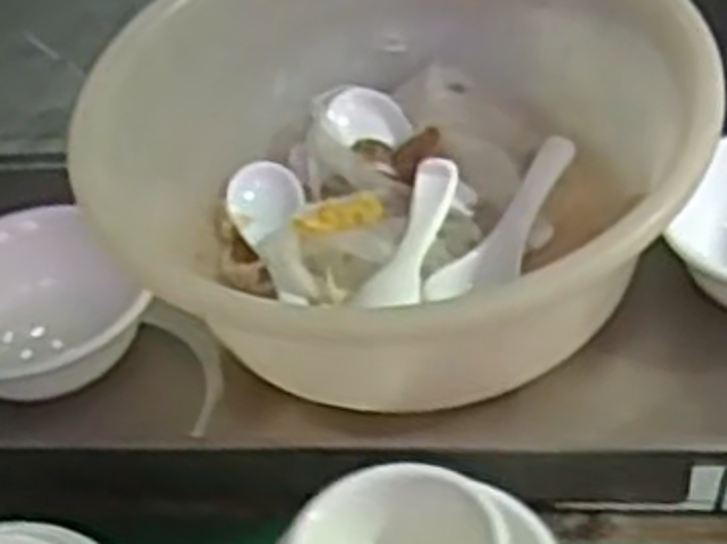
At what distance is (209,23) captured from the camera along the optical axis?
62.3 cm

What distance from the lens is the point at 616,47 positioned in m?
0.62

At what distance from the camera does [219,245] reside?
2.085ft

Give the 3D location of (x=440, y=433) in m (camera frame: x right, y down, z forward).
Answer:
(0.033, 0.069, 0.561)

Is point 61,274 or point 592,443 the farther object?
point 61,274

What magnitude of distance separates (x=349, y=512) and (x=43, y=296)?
0.723 feet

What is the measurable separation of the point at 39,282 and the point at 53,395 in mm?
60

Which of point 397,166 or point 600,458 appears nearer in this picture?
point 600,458

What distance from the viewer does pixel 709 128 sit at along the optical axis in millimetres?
511

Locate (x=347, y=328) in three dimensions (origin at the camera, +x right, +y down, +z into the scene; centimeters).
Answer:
(-0.6, 2.3, 52.7)

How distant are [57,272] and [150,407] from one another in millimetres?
86

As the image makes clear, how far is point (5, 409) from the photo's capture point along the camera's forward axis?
595mm

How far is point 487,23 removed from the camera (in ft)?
2.15

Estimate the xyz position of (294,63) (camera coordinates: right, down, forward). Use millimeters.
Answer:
(-34, -104, 656)

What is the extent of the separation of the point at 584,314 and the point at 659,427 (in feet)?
0.20

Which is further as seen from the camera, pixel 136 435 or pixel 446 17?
pixel 446 17

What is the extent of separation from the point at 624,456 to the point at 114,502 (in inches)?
8.84

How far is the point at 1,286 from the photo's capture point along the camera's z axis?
0.62m

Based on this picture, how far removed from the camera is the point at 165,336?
2.035 feet

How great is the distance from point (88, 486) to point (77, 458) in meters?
0.01

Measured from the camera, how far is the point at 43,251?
2.047 feet
